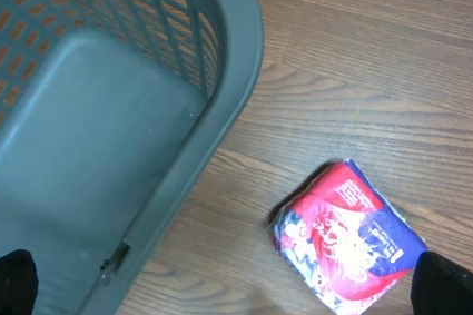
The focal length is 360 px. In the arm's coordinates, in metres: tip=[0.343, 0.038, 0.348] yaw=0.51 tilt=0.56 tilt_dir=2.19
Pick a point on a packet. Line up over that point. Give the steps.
Packet: at (348, 244)
Going straight down, the gripper lands at: (235, 199)
Gap right in the picture ≈ 0.120 m
Gap up in the picture ≈ -0.042 m
Picture right, in the arm's axes = (cos(yaw), sin(yaw)) = (cos(0.51), sin(0.51)) = (0.873, 0.488)
Picture up, in the arm's axes = (-sin(yaw), cos(yaw)) = (-0.488, 0.873)
Move = gap right × picture right + gap up × picture up = 0.120 × (0.873, 0.488) + (-0.042) × (-0.488, 0.873) = (0.125, 0.022) m
New position = tip + move = (0.343, 0.038) + (0.125, 0.022) = (0.468, 0.060) m
Distance to move = √(0.125² + 0.022²) = 0.127 m
Lined up before moving (within 0.02 m)? 0.127 ≥ 0.02, so no
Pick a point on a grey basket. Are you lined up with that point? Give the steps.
Grey basket: at (62, 53)
Going straight down, the gripper lands at: (235, 199)
Gap right in the picture ≈ -0.219 m
Gap up in the picture ≈ 0.180 m
Picture right, in the arm's axes = (cos(yaw), sin(yaw)) = (cos(0.51), sin(0.51)) = (0.873, 0.488)
Picture up, in the arm's axes = (-sin(yaw), cos(yaw)) = (-0.488, 0.873)
Move = gap right × picture right + gap up × picture up = -0.219 × (0.873, 0.488) + 0.180 × (-0.488, 0.873) = (-0.279, 0.050) m
New position = tip + move = (0.343, 0.038) + (-0.279, 0.050) = (0.064, 0.088) m
Distance to move = √((-0.279)² + 0.050²) = 0.283 m
Lined up (within 0.02 m)? 0.283 ≥ 0.02, so no
